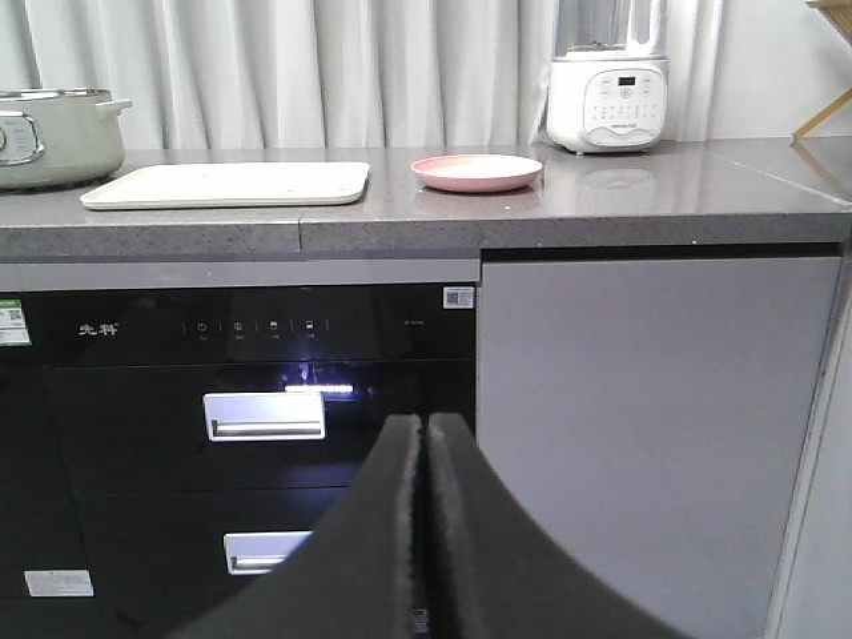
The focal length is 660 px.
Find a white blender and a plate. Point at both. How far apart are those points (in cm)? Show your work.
White blender: at (610, 63), depth ≈ 115.6 cm
Plate: at (338, 189), depth ≈ 94.6 cm
Gap across the image ≈ 51.3 cm
Depth gap = 115.6 - 94.6 = 21.0 cm
Straight-line distance = sqrt(gap across the image^2 + depth gap^2) = sqrt(51.3^2 + 21.0^2) = 55.4 cm
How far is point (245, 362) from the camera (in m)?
0.893
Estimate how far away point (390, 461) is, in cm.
9.7
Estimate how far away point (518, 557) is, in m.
0.073
